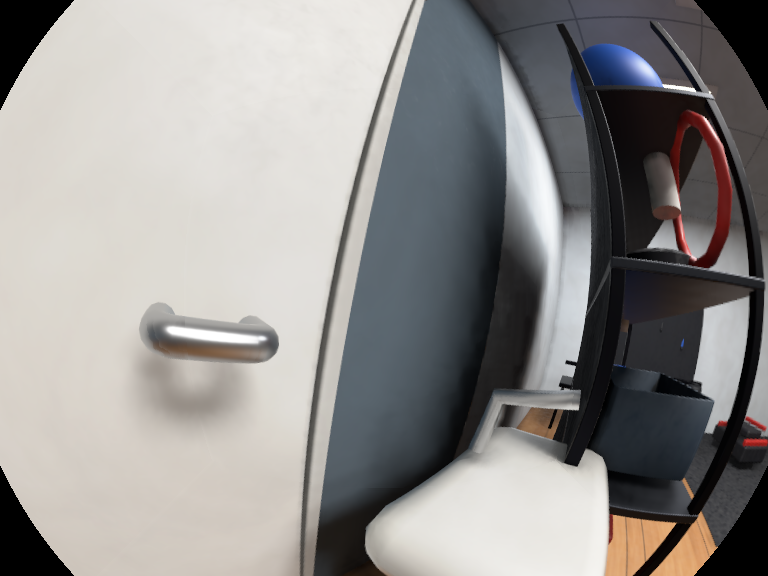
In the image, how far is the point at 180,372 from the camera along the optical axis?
19.3 centimetres

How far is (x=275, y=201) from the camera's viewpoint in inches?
10.04

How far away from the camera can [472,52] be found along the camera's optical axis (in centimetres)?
75.1

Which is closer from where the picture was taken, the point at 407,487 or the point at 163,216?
the point at 163,216

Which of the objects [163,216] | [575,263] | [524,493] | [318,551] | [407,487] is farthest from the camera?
[575,263]

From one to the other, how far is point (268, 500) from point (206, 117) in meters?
0.508

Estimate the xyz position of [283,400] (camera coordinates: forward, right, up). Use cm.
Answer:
(28.5, -12.7, -14.3)

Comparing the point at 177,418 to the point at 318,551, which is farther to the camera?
the point at 318,551

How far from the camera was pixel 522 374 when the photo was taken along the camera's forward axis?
1.708 m

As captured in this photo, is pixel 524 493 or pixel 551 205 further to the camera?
pixel 551 205

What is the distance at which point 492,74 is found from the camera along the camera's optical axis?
0.912 metres

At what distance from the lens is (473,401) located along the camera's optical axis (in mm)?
970

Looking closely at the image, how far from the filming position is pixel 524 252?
128.6 centimetres

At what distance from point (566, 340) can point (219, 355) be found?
3938mm

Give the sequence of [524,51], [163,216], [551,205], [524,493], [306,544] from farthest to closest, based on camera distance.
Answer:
1. [551,205]
2. [524,51]
3. [306,544]
4. [524,493]
5. [163,216]

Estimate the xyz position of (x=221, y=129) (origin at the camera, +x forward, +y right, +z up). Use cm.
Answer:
(19.3, -17.1, 16.7)

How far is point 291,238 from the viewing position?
276 mm

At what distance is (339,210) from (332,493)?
0.607 meters

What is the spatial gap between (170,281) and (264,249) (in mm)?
108

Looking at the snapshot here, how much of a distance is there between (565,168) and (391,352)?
3.177 meters

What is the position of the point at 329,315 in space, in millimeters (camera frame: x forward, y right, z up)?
(322, -70, -35)

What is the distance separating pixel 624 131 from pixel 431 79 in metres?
0.649

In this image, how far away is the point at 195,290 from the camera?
204 mm
